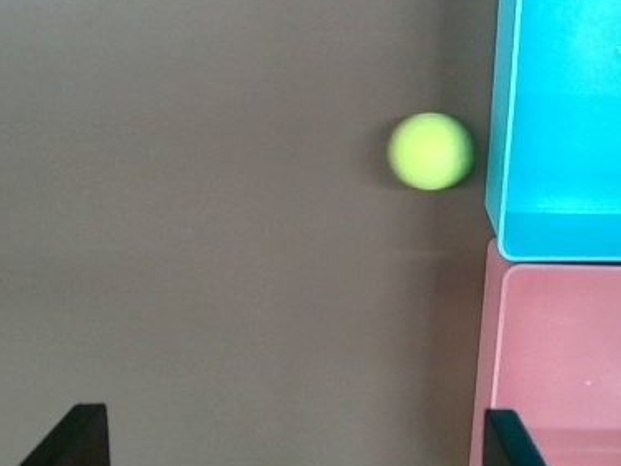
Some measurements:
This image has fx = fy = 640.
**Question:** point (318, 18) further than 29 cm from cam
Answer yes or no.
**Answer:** Yes

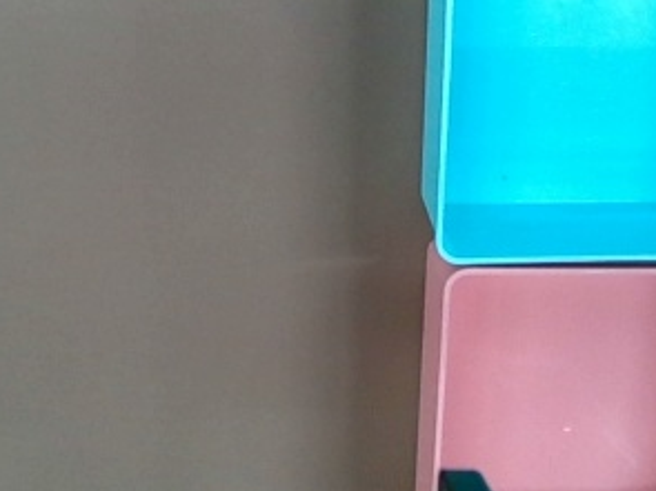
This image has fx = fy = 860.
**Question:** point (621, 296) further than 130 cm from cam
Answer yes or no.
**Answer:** No

